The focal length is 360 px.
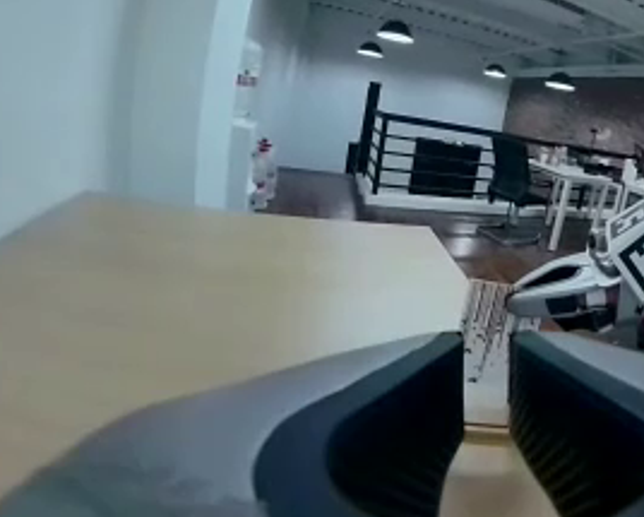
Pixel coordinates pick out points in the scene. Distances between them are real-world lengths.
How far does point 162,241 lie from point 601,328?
32.54 inches

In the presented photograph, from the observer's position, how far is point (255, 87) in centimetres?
210.5

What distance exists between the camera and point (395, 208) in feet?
12.303

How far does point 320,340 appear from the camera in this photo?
1.968 feet

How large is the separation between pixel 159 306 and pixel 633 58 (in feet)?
16.176

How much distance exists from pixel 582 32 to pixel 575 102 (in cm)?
93.2

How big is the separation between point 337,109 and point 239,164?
311.7cm

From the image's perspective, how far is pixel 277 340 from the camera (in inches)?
23.32

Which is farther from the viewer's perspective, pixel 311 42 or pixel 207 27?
pixel 311 42

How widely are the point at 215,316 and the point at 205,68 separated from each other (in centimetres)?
94.0

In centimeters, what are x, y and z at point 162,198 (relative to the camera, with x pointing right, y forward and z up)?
(-58.5, 138.4, 19.2)

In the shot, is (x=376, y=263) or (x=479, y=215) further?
(x=479, y=215)

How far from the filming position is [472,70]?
12.973 feet

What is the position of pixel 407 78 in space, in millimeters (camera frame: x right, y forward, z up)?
(1003, 4314, 2334)

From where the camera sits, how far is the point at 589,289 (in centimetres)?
31.9

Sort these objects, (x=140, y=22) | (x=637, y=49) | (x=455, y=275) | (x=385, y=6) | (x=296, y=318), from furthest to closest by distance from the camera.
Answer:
(x=385, y=6), (x=637, y=49), (x=140, y=22), (x=455, y=275), (x=296, y=318)

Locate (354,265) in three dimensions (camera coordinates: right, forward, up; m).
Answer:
(0.070, 0.842, -0.017)

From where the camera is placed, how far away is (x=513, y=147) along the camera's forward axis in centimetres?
263.5

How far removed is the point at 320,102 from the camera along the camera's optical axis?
4824 mm

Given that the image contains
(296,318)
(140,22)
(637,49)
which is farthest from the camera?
(637,49)

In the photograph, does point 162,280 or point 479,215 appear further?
point 479,215

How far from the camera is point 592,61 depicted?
3.131 metres

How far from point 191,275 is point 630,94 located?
4.650 m
